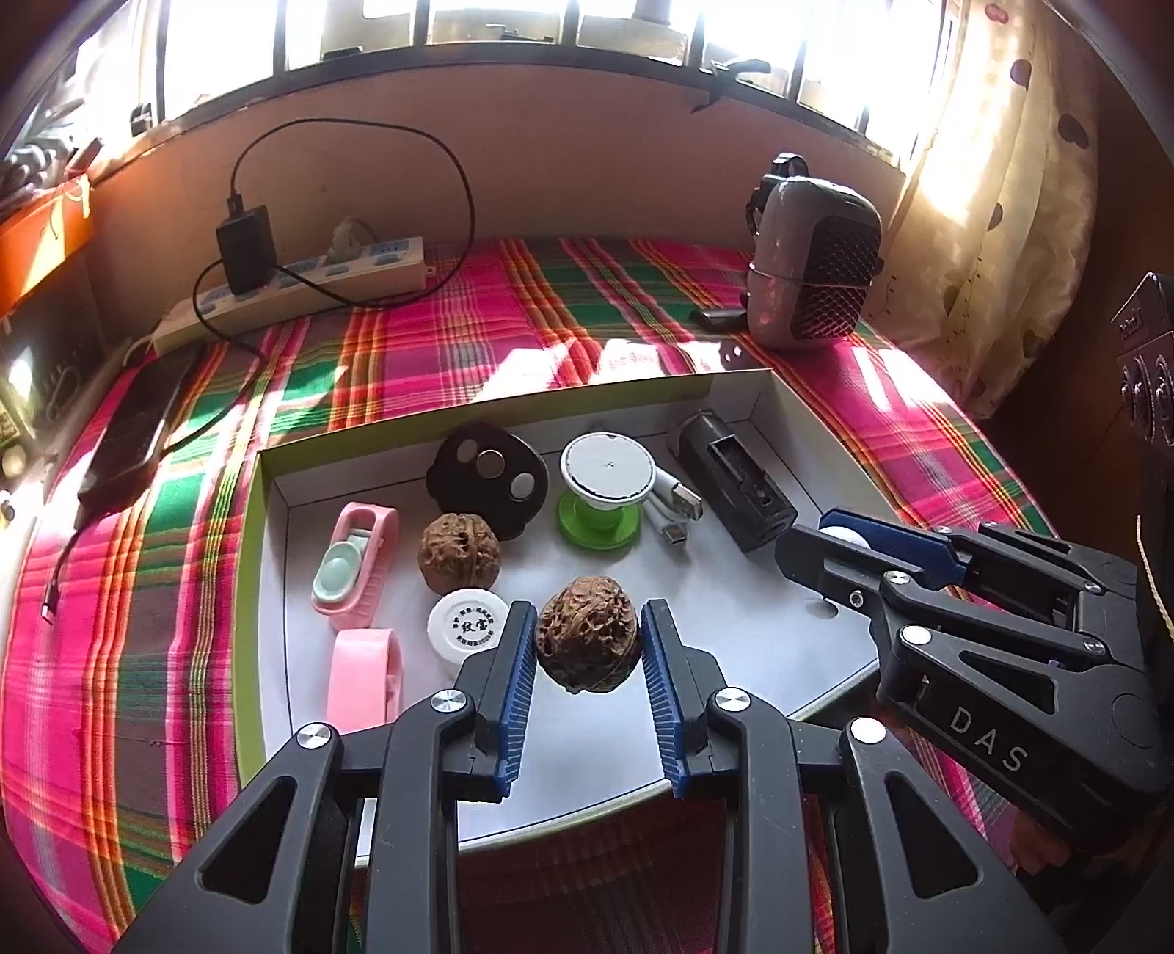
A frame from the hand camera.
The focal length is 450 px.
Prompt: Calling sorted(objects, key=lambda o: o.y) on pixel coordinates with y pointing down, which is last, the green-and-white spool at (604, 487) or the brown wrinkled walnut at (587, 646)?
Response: The brown wrinkled walnut.

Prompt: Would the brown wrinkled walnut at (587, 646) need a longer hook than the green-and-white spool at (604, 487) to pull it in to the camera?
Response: No.

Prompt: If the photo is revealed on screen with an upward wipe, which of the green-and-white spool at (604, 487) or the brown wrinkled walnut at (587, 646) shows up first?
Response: The brown wrinkled walnut.

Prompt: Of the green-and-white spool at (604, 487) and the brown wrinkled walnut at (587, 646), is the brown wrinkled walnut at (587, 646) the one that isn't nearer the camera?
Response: No.

